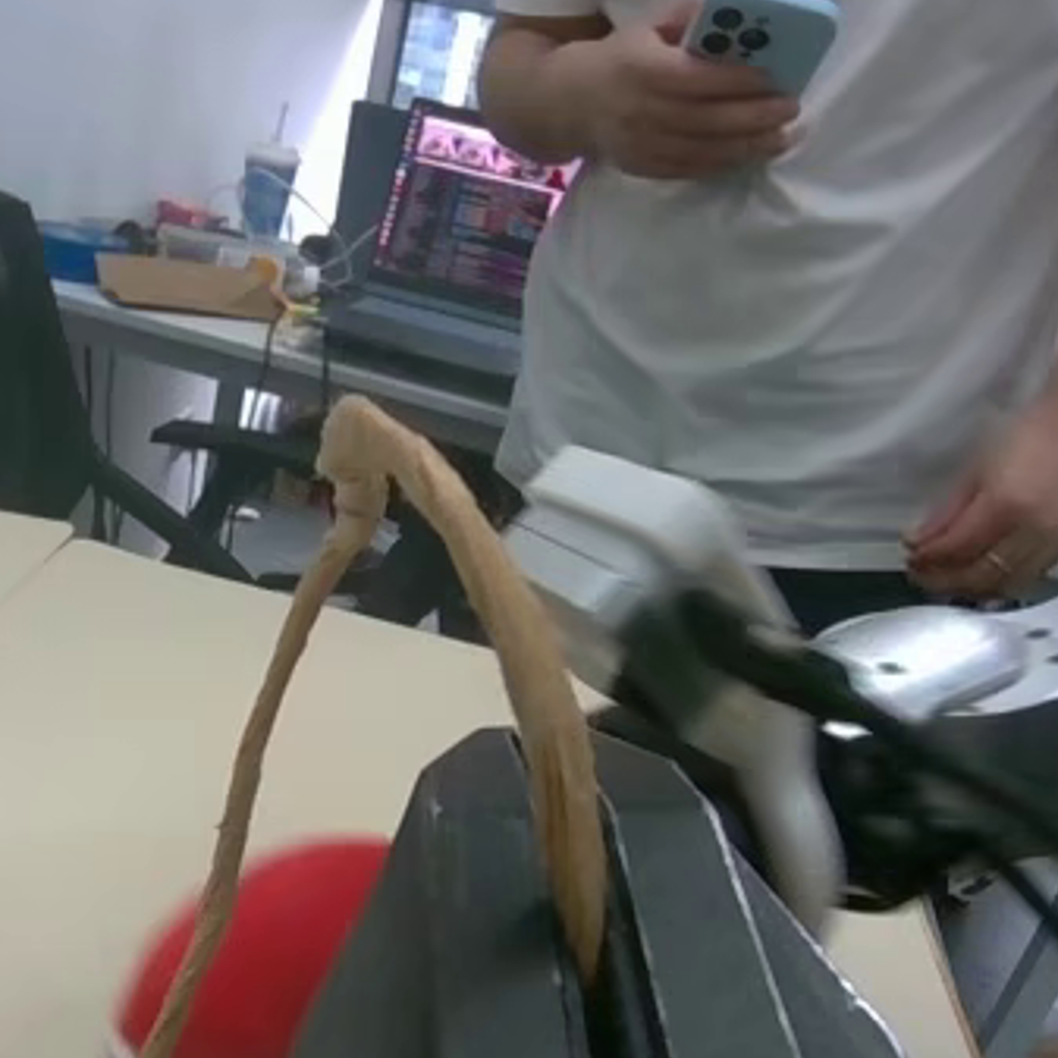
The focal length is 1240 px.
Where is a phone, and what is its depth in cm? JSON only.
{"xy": [755, 23], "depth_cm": 70.1}
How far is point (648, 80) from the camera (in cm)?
74.8
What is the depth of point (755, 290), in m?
0.850
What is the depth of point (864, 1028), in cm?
6.4
